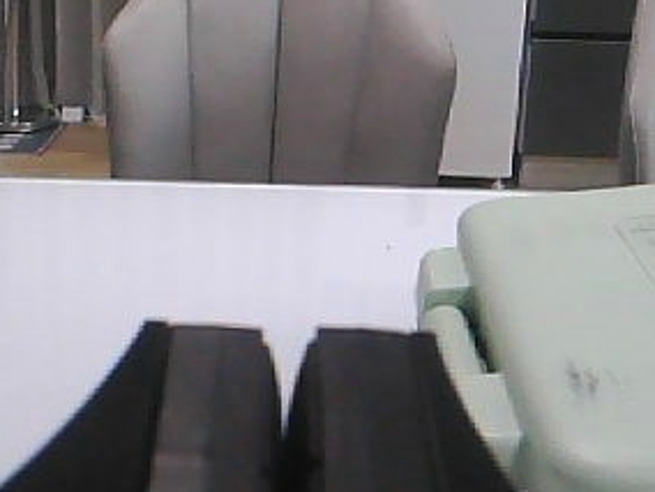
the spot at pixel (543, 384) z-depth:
411 millimeters.
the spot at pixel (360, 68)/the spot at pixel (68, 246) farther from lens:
The spot at pixel (360, 68).
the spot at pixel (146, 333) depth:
112 millimeters.
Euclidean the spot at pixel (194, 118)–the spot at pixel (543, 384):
1278 millimeters.
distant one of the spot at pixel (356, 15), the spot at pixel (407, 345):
The spot at pixel (356, 15).
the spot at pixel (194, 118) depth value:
1638 millimeters.
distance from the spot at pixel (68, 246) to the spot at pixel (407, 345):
713 millimeters.
